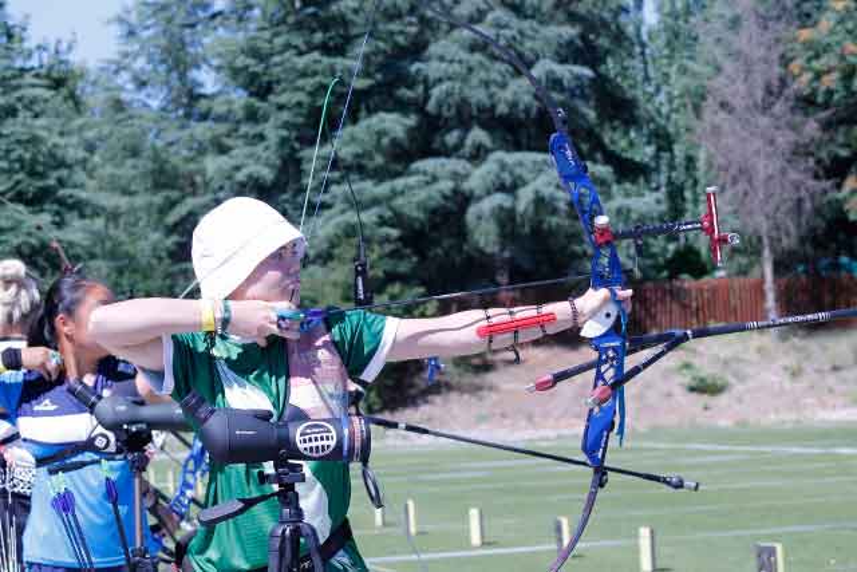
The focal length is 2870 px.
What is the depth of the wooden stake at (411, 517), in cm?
2572.7
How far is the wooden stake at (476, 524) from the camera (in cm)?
2373.4
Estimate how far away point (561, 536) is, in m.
18.64
